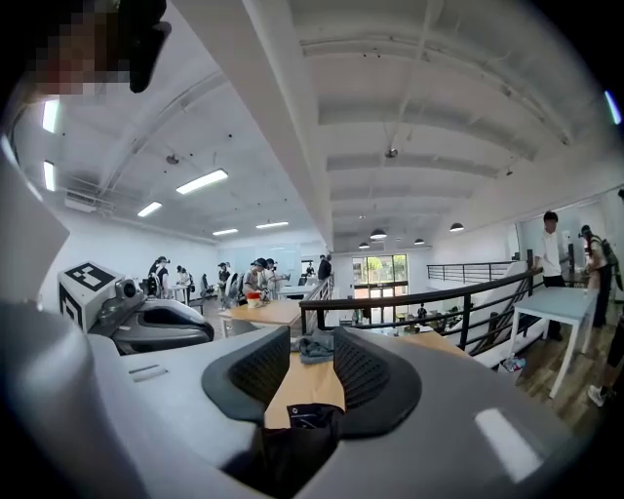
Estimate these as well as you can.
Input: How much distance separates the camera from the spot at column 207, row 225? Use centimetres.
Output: Roughly 580.0 cm
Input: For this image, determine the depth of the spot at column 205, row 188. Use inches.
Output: Roughly 138.0 in
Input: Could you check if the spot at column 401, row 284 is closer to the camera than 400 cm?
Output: No
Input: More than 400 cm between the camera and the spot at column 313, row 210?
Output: No
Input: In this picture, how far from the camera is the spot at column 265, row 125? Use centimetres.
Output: Roughly 71.6 cm
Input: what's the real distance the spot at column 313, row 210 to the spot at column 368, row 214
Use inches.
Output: Roughly 164.5 in
